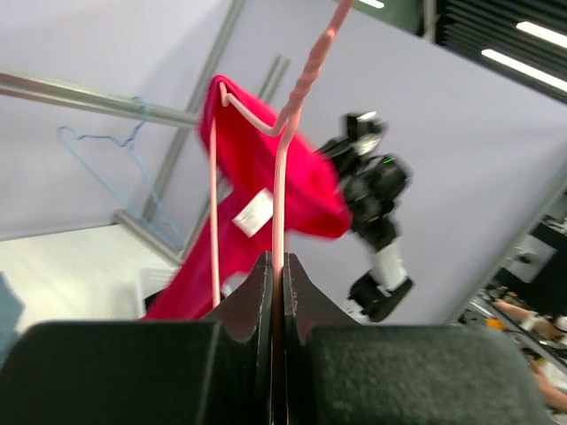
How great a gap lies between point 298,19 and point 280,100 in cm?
24.3

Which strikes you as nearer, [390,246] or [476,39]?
[390,246]

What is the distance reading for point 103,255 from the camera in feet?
3.31

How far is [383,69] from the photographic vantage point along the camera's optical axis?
89.8 cm

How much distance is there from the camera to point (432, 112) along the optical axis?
2.823 ft

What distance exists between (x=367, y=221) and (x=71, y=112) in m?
0.77

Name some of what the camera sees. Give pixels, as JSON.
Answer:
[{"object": "shirt", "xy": [258, 150]}, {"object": "hanger wire", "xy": [282, 177]}]

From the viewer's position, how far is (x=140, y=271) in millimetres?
859

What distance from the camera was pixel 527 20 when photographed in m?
3.30

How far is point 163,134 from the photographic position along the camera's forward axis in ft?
3.82

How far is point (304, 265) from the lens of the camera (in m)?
1.08

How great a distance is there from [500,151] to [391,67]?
0.34 m

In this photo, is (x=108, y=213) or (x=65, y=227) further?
(x=108, y=213)

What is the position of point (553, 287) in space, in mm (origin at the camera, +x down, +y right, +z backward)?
(175, 654, -832)

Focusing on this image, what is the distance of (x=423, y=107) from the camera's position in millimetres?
868

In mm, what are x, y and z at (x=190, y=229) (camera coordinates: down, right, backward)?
(52, -347, -1267)

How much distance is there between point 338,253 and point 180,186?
2.083ft
